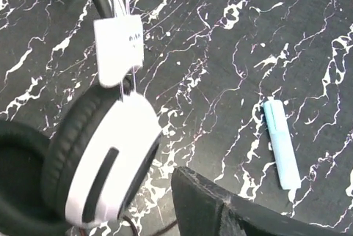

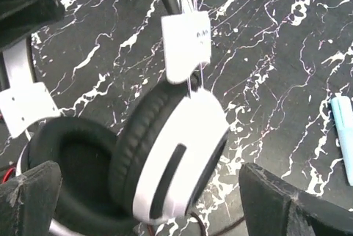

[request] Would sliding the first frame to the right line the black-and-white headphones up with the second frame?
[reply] yes
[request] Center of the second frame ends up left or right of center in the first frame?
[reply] left
